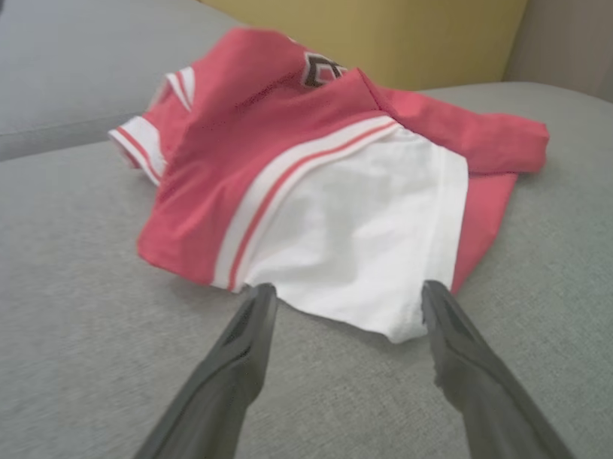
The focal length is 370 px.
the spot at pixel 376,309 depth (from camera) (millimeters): 165
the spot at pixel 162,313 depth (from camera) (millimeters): 181
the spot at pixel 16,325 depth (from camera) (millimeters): 177
